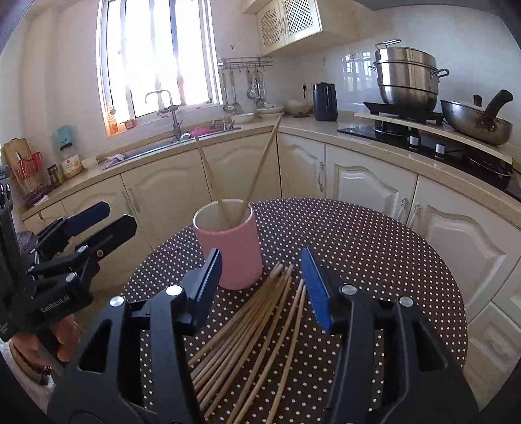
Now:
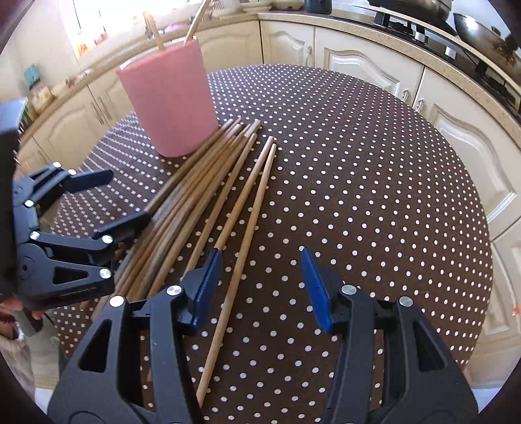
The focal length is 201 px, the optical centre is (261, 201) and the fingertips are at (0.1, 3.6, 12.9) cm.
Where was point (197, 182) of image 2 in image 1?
[255, 312]
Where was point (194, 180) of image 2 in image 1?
[253, 310]
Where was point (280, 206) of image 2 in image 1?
[310, 327]
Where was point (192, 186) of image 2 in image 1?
[252, 314]
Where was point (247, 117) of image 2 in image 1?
[283, 260]
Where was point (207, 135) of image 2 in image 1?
[256, 273]
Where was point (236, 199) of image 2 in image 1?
[283, 324]
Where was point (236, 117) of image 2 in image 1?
[274, 260]
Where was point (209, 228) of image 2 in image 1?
[267, 343]
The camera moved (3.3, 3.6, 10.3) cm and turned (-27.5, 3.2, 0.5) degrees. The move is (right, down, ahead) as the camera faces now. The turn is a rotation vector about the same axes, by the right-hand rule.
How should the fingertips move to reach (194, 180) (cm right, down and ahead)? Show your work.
In image 1: (253, 310)
Lens distortion: large, but it mostly cancels out here
Without the rotation = (253, 310) rotated by (27.5, -3.2, -0.5) degrees = (244, 205)
Shift in x = 244 - 194 = 50 px
Pixels from centre = 244 - 261 = -17 px
Depth = (focal length · move right - pixels from centre · move ahead) / shift = (201 · 3.3 - (-17) · 10.3) / 50 = (663.3 - (-175.1)) / 50 = 838.4 / 50 = 16.8 cm
Right of the camera ≈ -5.8 cm
Down from the camera ≈ -1.8 cm
From the fingertips = (right, down, depth) - fingertips = (-5.8, -1.8, 16.8) - (0.1, 3.6, 12.9) = (-5.9, -5.4, 3.9) cm
Between the fingers? no
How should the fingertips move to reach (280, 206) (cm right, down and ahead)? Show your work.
In image 1: (310, 327)
Lens distortion: too large to triangulate
Estimated depth ≈ 14.3 cm
Right of the camera = (x - centre x) · depth / focal length = (280 - 261) · 14.3 / 201 = 1.4 cm
Down from the camera = (y - centre y) · depth / focal length = (206 - 201) · 14.3 / 201 = 0.4 cm
From the fingertips = (right, down, depth) - fingertips = (1.4, 0.4, 14.3) - (0.1, 3.6, 12.9) = (1.3, -3.2, 1.4) cm
Between the fingers? no
